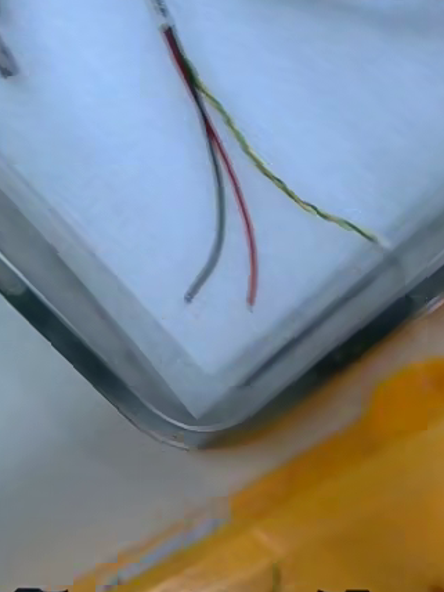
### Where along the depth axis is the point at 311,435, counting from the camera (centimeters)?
Maybe 23.0 cm.

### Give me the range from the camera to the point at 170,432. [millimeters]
I'd estimate 207 mm.

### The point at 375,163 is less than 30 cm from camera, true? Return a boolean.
True

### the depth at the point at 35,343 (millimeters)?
About 237 mm.

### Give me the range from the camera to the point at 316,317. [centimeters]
It's 20.7 cm away.

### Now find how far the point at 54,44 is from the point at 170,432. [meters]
Around 0.149 m.

